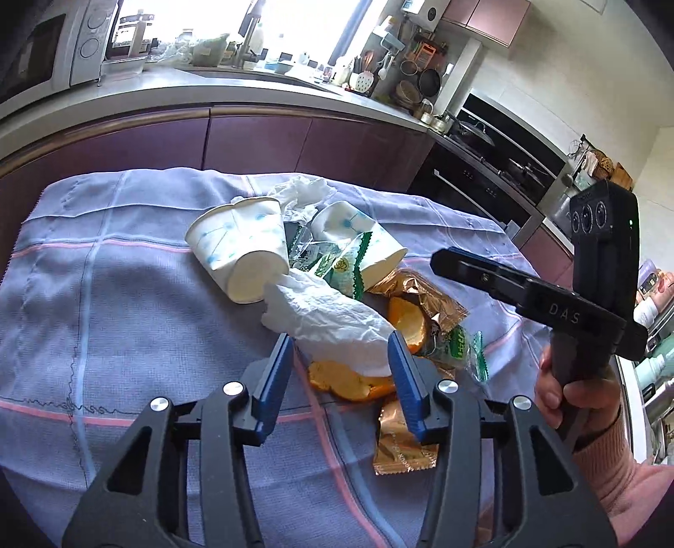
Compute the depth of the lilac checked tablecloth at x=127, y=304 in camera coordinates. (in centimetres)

14.3 centimetres.

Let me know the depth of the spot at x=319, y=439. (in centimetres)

14.2 centimetres.

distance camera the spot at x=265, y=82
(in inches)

22.0 inches.

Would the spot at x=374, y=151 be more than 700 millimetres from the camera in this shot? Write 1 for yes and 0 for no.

1

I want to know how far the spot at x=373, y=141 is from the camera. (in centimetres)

104.8 centimetres.

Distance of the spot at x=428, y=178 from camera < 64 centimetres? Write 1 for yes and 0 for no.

0

